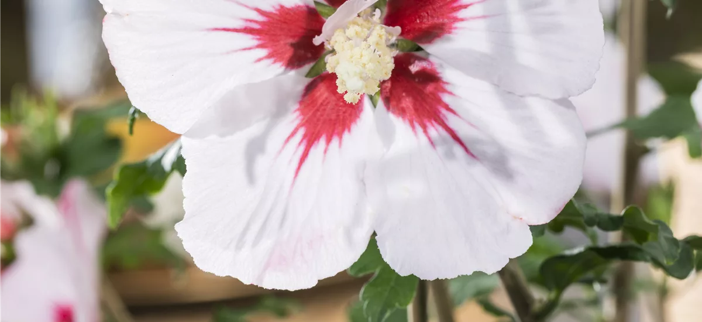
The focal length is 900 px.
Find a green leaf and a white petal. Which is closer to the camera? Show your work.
Green leaf: at (606, 256), depth ≈ 20.6 cm
White petal: at (467, 171), depth ≈ 16.6 cm
Compare the depths: 16.6 < 20.6
Closer: white petal
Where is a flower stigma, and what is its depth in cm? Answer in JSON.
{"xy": [361, 55], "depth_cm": 17.5}
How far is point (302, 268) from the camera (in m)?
0.166
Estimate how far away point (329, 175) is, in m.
0.173
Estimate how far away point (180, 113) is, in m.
0.166
